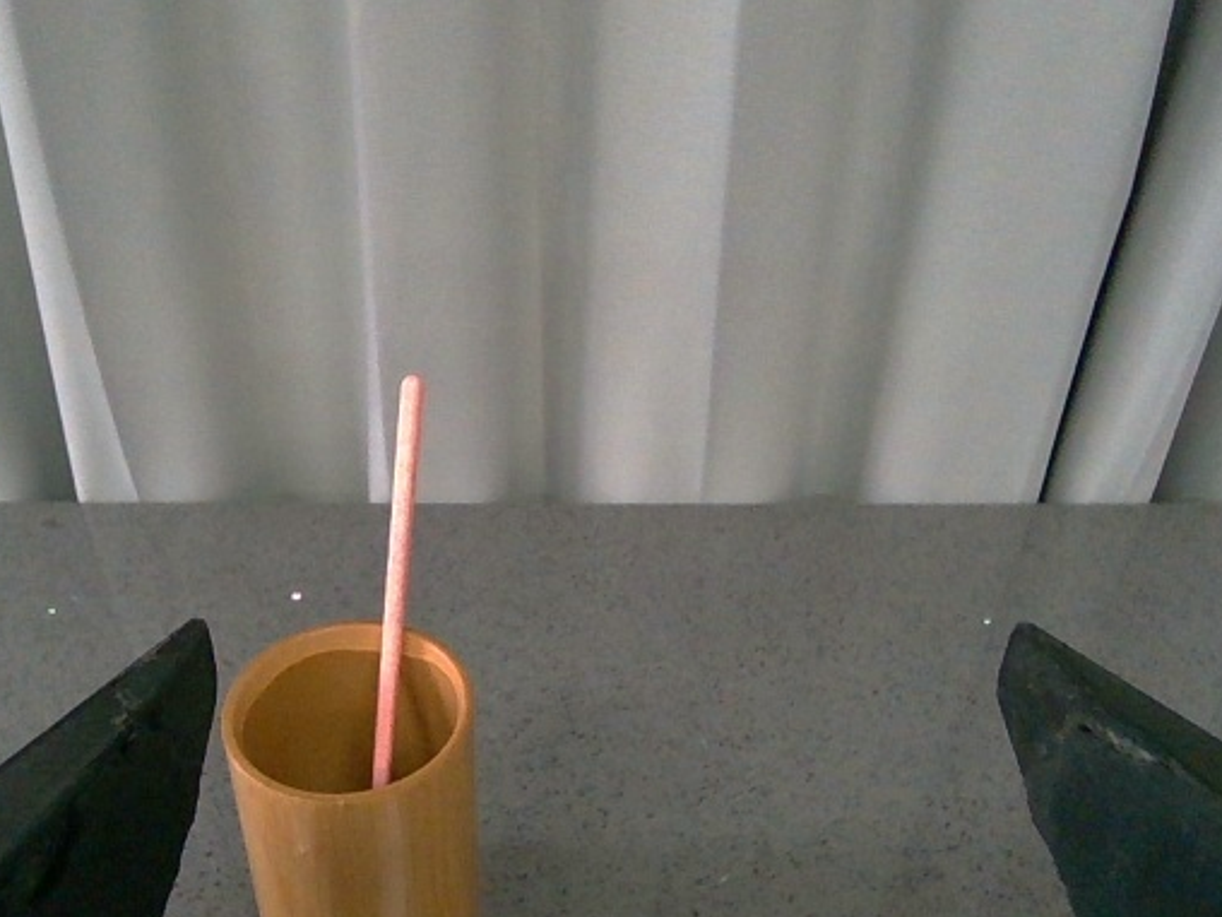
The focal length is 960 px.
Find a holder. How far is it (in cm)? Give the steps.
Location: (352, 819)
Edges: (241, 815), (474, 808)
Size in the image = √((474 − 241)² + (815 − 808)²) = 233 px
Actual size ≈ 7.4 cm
Distance from the camera = focal length × actual size ÷ size in the image = 960 × 7.4 ÷ 233 = 30.5 cm
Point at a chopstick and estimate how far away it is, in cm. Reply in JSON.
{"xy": [393, 569], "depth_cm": 32.2}
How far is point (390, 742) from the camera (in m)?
0.330
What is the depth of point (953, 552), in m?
0.590
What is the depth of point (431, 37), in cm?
48.9
